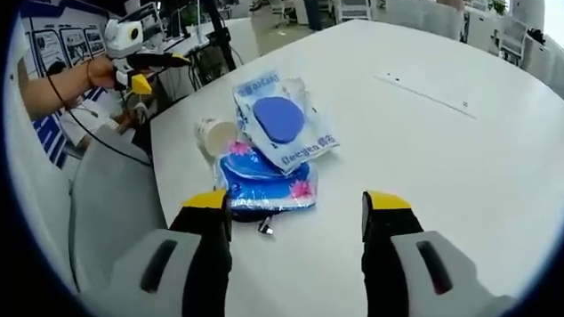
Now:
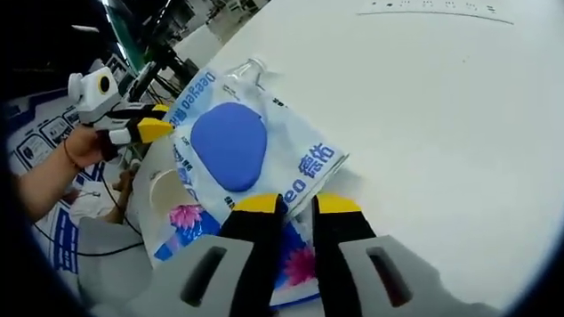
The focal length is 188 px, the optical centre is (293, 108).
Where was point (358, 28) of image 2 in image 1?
[370, 86]
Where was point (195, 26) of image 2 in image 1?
[238, 13]
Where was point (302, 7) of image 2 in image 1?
[341, 52]
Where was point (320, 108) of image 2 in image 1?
[332, 121]
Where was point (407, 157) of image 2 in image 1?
[367, 157]
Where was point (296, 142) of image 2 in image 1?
[320, 131]
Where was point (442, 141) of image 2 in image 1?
[387, 157]
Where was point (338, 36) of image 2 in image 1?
[356, 86]
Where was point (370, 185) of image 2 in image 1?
[345, 163]
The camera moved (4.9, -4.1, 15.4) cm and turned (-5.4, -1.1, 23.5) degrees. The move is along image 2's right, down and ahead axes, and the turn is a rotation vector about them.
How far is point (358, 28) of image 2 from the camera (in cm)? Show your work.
In image 1: (370, 86)
Lens distortion: too large to triangulate
Depth ~ 26.2 cm
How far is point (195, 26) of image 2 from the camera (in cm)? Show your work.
In image 1: (238, 13)
Lens distortion: too large to triangulate
Depth ~ 259.4 cm
